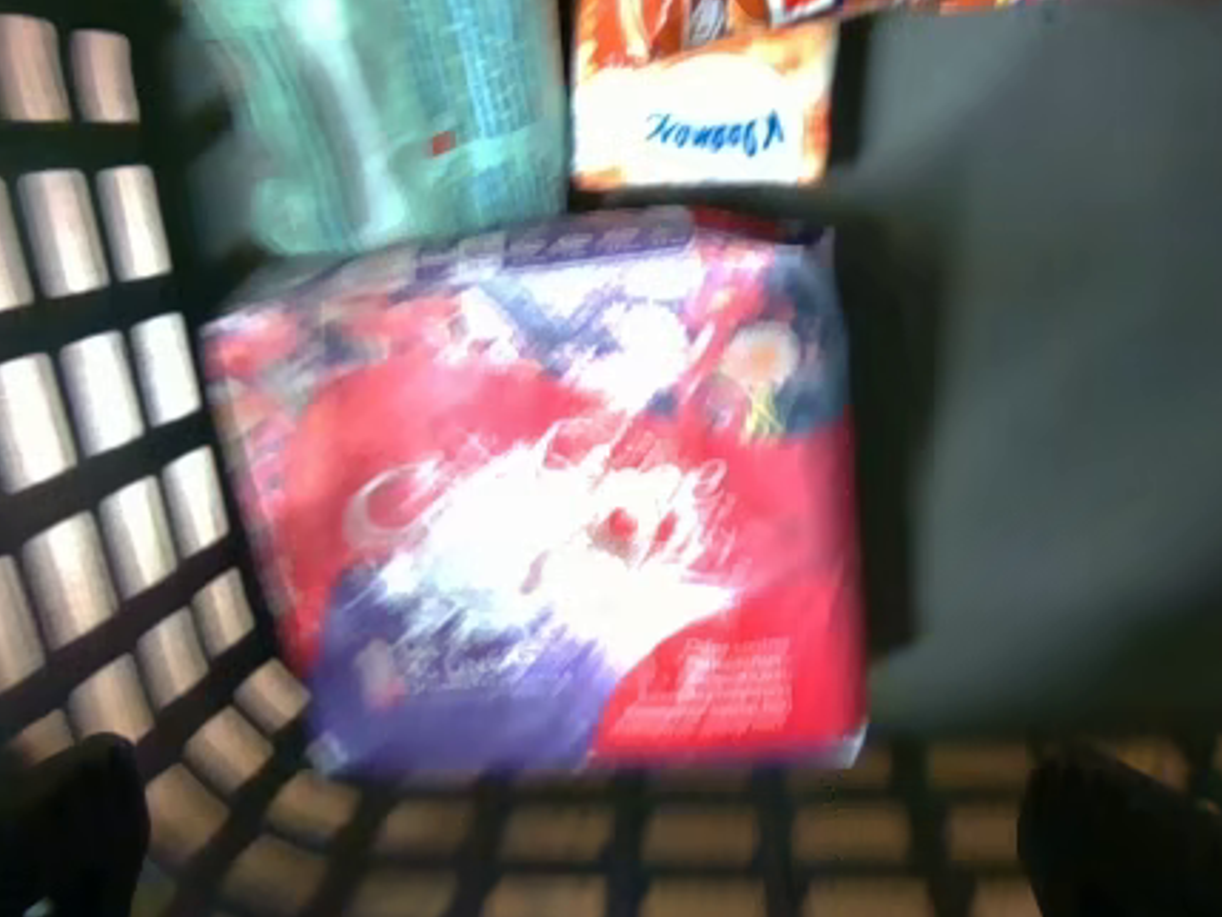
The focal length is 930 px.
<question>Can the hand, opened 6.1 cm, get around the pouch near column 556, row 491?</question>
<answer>no</answer>
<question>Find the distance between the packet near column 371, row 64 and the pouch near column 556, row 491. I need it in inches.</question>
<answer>3.6 in</answer>
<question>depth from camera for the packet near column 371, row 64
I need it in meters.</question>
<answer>0.177 m</answer>
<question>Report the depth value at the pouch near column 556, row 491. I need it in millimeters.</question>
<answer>193 mm</answer>
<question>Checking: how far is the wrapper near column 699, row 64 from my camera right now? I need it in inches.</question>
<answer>7.4 in</answer>
